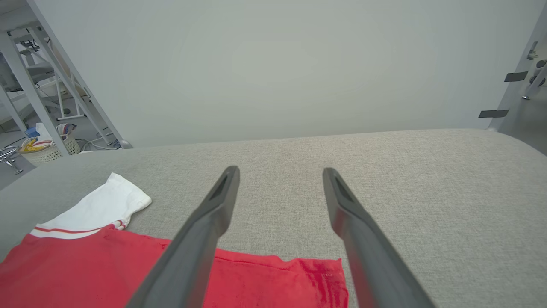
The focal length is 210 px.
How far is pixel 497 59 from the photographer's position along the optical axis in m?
0.428

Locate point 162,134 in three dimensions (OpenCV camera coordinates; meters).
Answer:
(-0.390, -0.063, 0.741)

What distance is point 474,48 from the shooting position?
42.5 cm

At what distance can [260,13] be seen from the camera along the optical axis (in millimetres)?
458

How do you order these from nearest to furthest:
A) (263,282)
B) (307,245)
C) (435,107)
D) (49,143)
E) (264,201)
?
(263,282), (307,245), (264,201), (435,107), (49,143)

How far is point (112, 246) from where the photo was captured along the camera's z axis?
24.3cm

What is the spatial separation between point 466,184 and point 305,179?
19.8 centimetres

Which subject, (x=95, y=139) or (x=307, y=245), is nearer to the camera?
(x=307, y=245)

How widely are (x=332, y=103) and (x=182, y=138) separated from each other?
1.673 feet

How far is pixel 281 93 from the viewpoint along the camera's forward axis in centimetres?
56.6

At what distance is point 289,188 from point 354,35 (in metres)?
0.381

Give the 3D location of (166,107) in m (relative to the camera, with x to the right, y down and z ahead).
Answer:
(-0.338, -0.144, 0.665)

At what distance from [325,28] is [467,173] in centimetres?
37.8

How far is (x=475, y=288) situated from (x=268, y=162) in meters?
0.272

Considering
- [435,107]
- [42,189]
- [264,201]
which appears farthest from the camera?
[435,107]

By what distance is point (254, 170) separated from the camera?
332 mm

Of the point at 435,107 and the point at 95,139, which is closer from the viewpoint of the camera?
the point at 435,107

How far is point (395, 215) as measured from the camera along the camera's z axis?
23.2cm

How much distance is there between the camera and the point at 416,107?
1.718 feet

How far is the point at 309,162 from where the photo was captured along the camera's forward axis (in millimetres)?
331

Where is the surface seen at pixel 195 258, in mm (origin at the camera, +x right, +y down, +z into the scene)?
(-24, 33, 65)

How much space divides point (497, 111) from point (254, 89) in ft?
2.021

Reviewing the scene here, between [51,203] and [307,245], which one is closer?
[307,245]
